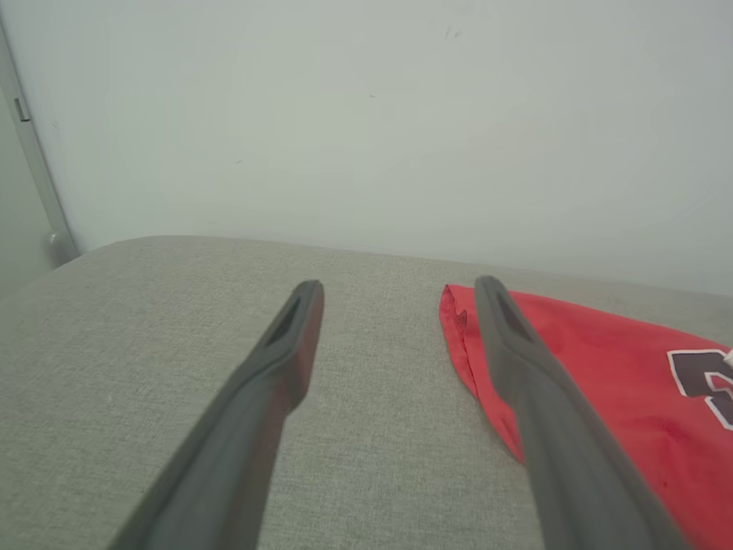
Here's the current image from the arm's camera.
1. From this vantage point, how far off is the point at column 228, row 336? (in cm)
It's roughly 31.6 cm from the lens.
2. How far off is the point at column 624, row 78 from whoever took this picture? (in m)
Somewhere near 0.464 m.
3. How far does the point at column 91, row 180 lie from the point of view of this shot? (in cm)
70.0 cm, roughly.
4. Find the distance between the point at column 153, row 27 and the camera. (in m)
Looks like 0.556 m.
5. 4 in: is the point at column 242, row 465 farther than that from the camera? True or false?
False
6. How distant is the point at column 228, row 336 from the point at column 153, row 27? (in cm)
It comes to 50.2 cm.
